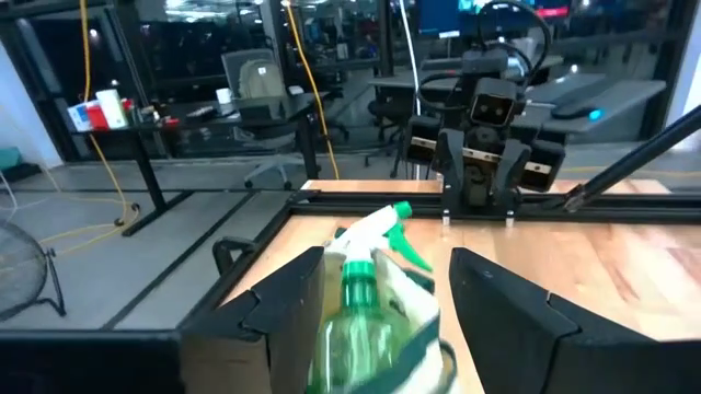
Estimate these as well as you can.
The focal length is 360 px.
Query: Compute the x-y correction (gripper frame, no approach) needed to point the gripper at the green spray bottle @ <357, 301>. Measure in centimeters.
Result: left by 0.7 and down by 11.5
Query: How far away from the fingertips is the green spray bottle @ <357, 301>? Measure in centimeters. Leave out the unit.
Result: 18.1
